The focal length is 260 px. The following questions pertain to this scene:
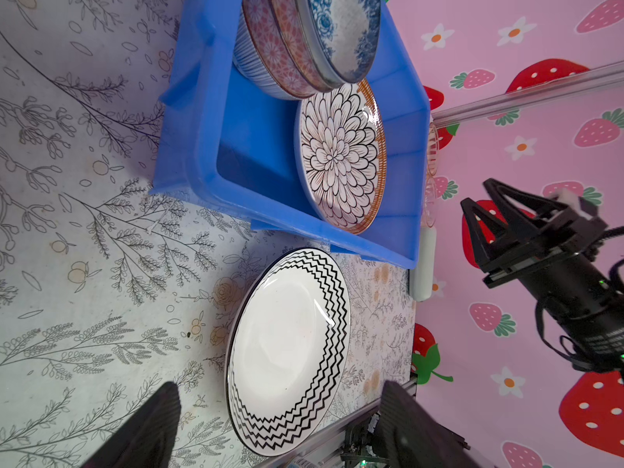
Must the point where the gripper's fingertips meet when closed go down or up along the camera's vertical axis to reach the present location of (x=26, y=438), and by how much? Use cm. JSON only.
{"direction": "down", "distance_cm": 6.1}

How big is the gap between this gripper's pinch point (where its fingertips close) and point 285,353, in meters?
0.24

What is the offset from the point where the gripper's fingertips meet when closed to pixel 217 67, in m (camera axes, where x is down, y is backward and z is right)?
(-0.134, -0.041, -0.037)

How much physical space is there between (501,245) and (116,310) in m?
0.41

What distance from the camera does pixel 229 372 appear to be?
20.8cm

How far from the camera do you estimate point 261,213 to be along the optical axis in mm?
156

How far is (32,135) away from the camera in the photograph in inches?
5.49

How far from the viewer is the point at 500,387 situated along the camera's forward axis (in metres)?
0.68

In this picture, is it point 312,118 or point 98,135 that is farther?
point 312,118

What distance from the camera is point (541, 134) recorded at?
74.9 centimetres

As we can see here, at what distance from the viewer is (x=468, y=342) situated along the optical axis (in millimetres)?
736

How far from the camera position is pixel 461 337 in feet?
2.46

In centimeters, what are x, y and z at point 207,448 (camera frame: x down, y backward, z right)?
(19.4, -23.4, -10.1)

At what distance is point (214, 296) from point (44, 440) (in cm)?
14.0

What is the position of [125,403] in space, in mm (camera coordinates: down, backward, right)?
(120, -177, -141)

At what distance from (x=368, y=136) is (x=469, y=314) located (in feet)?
1.90

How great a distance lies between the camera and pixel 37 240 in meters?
0.14

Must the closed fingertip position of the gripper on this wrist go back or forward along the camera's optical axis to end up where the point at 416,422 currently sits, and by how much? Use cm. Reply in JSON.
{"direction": "back", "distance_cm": 1.8}

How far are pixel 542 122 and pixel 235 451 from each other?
95.1 cm

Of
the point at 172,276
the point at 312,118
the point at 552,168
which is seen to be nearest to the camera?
the point at 172,276

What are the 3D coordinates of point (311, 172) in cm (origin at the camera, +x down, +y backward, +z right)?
(-7.2, -33.7, -0.4)

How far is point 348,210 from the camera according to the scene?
392 millimetres

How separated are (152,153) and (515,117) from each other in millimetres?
922

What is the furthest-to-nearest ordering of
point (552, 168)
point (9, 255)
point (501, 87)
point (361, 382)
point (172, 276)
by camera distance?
point (501, 87), point (552, 168), point (361, 382), point (172, 276), point (9, 255)

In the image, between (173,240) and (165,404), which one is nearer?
(165,404)

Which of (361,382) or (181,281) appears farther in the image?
(361,382)

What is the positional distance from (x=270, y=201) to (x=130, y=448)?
0.411ft
